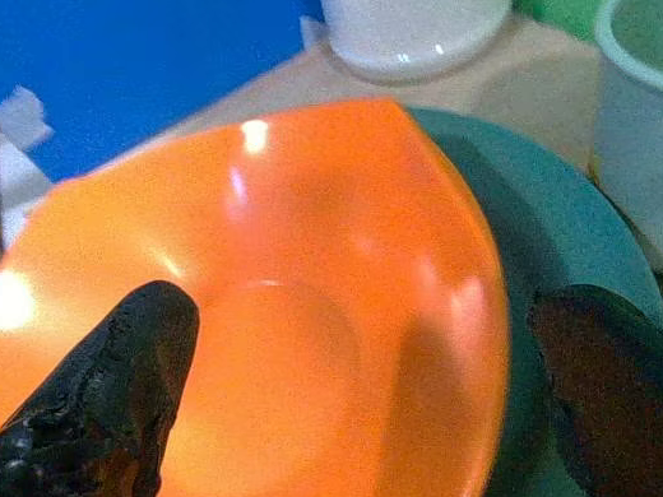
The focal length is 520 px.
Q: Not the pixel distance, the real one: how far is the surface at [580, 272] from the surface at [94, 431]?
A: roughly 0.14 metres
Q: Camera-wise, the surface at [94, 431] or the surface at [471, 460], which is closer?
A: the surface at [94, 431]
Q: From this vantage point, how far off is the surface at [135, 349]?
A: roughly 0.07 metres
